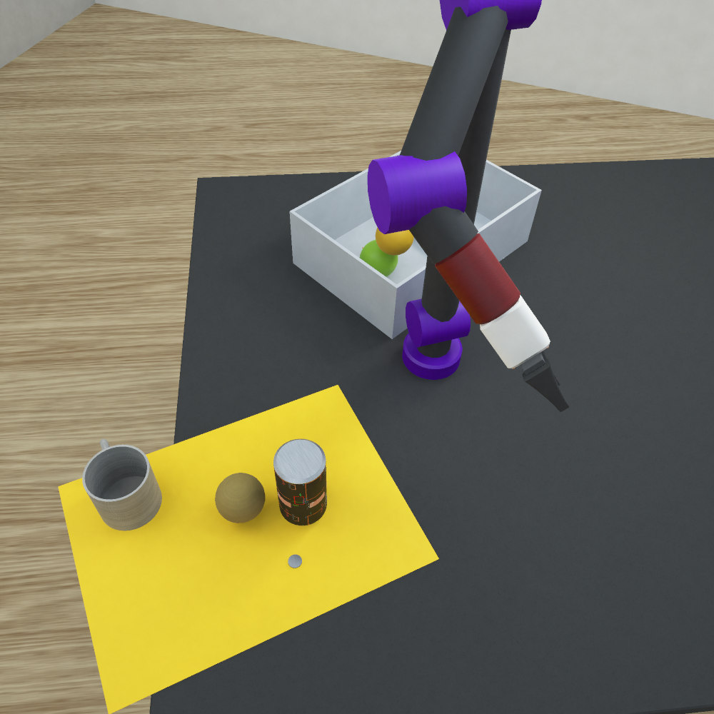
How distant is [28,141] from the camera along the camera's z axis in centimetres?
308.3

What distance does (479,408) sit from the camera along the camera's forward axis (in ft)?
3.453

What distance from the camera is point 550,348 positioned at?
44.75 inches

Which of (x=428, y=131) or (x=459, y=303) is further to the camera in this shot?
(x=459, y=303)

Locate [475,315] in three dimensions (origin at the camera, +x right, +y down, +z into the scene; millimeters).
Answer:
(121, -43, 687)

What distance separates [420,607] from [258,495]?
251 millimetres

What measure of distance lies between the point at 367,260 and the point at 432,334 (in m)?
0.243

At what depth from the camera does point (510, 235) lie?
1242 millimetres

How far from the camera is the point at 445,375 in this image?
3.543 feet

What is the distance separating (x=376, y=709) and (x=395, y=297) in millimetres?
581

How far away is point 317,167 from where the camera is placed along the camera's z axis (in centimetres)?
300.2

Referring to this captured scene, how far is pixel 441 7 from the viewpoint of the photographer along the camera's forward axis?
0.703 metres

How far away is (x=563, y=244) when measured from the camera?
4.303ft

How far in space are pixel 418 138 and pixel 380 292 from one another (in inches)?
17.72

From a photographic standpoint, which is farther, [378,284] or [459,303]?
[378,284]

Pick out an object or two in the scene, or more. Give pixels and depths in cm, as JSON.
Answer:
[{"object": "mug", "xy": [118, 482], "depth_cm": 94.9}, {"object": "ball", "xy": [240, 498], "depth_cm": 87.3}]

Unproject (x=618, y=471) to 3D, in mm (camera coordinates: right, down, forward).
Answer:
(384, 168, 984)

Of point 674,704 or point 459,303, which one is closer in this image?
point 674,704
